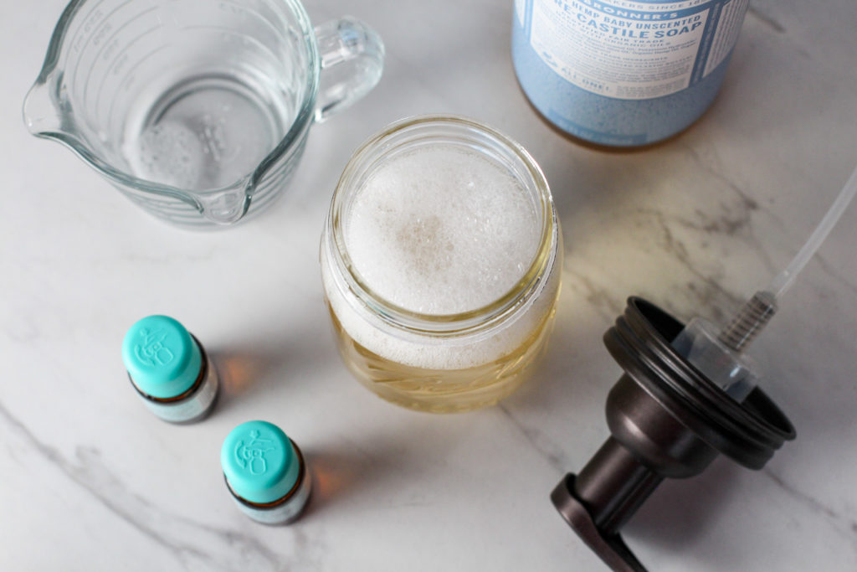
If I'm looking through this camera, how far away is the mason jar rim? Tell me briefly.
The mason jar rim sits 39 centimetres from the camera.
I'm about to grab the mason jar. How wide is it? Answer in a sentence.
Side to side, the width of the mason jar is about 7 centimetres.
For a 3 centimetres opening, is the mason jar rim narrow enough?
No
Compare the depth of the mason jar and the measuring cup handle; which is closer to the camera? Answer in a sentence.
Between the mason jar and the measuring cup handle, the one closer to the camera is the mason jar.
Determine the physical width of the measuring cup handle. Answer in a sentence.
A gripper closing on the measuring cup handle needs an opening of about 2 centimetres.
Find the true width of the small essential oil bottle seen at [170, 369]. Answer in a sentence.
A grasp on the small essential oil bottle seen at [170, 369] requires a jaw opening of about 3 centimetres.
